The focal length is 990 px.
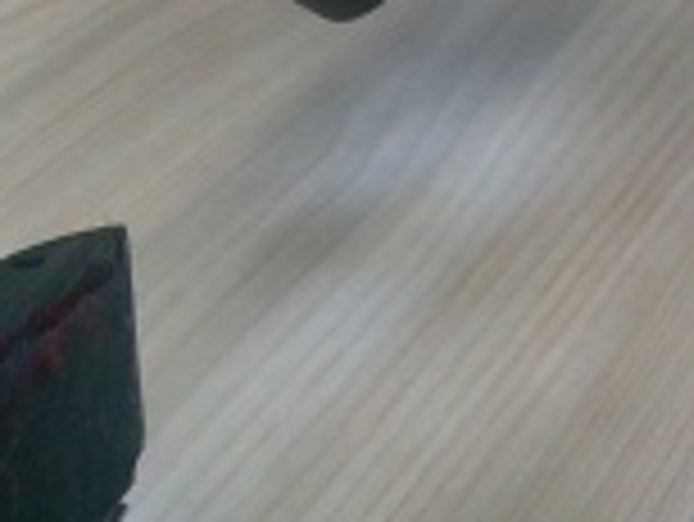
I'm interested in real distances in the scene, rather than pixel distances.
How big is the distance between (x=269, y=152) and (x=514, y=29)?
75 millimetres

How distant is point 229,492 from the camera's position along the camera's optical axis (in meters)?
0.207

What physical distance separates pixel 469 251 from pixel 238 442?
0.069 meters

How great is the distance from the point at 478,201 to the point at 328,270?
4.0 centimetres

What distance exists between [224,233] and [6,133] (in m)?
0.066

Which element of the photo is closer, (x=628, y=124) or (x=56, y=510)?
(x=56, y=510)

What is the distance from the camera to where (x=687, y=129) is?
9.60 inches

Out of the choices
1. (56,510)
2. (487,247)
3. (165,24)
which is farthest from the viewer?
(165,24)

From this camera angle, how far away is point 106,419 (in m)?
0.090

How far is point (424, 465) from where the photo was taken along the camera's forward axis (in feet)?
0.679

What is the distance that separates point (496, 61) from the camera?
0.849 ft

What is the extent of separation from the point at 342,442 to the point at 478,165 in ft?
0.255

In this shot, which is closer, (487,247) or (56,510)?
(56,510)

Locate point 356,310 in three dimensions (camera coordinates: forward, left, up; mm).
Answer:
(226, -3, -11)

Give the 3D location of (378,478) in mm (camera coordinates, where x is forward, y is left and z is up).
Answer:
(206, -7, -45)

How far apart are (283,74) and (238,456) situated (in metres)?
0.103

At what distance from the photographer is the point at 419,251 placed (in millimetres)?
232

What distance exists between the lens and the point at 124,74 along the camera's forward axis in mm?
265

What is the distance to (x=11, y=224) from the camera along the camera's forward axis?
0.244 metres

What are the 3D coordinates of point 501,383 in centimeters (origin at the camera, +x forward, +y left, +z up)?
(21.5, -3.4, -2.7)

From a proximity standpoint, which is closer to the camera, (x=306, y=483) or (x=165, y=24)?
(x=306, y=483)

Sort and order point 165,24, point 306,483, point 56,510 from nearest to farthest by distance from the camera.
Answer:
point 56,510
point 306,483
point 165,24

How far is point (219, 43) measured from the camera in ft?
0.879
